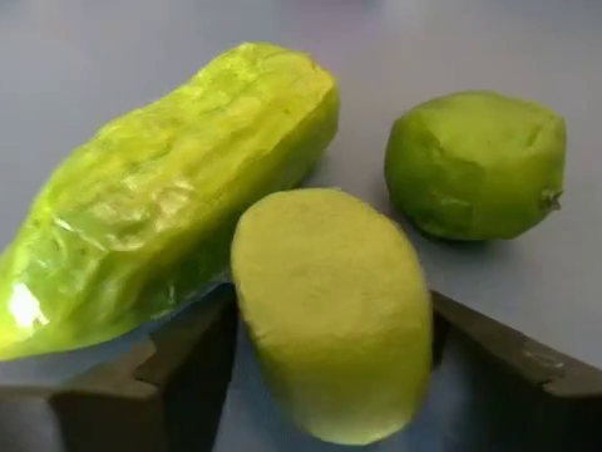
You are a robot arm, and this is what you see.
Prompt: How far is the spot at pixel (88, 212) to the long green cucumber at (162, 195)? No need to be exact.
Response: 17 millimeters

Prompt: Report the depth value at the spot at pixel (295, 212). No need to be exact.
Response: 100 millimeters

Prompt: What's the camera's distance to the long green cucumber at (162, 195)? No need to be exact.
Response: 93 millimeters

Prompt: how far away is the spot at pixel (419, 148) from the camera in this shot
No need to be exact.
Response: 121 millimeters

